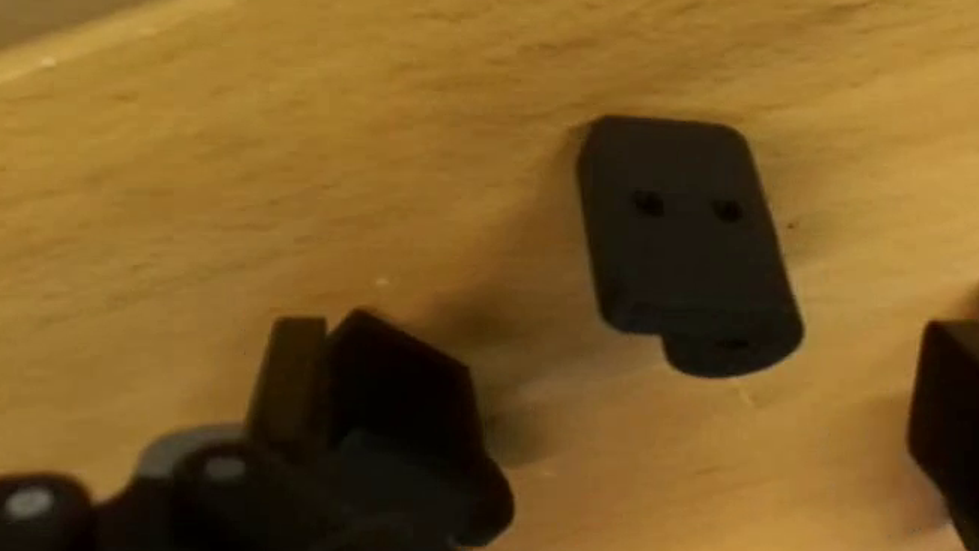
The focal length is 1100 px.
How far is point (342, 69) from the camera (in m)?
0.19
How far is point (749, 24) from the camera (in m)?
0.19
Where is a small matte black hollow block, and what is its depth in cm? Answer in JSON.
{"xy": [683, 241], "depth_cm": 18.3}
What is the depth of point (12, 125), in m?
0.19
